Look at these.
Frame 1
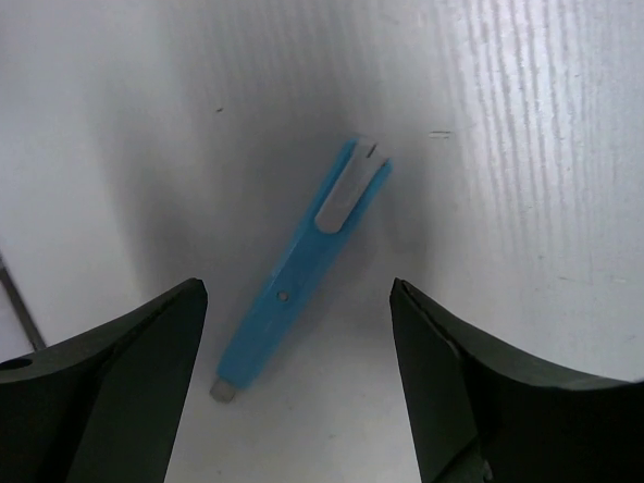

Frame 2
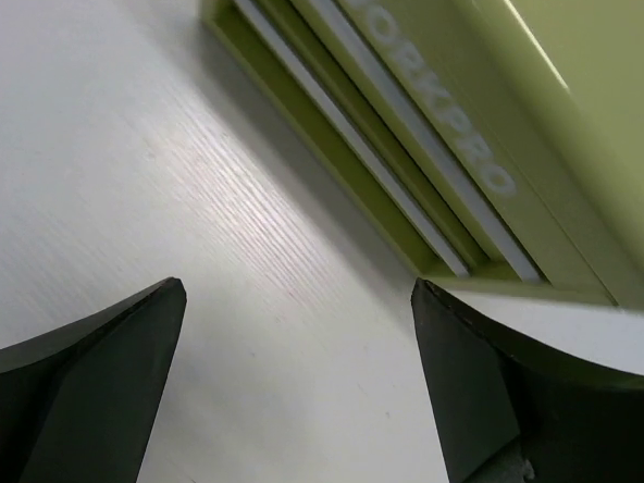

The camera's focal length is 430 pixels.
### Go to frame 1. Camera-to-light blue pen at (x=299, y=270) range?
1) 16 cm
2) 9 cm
1

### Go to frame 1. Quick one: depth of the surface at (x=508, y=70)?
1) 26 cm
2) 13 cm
2

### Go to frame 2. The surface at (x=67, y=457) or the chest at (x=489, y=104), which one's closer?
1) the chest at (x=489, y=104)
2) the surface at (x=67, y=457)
2

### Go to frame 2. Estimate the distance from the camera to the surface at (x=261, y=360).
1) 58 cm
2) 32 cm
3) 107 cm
2

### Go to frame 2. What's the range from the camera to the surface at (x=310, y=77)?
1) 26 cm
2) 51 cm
1

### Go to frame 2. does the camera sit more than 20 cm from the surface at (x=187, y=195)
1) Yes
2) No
1

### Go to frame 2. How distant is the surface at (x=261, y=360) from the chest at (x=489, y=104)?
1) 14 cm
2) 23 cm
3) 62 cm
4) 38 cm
2

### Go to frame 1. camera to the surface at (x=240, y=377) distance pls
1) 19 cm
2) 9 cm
1

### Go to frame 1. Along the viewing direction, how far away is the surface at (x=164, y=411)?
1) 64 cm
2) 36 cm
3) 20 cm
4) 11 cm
4

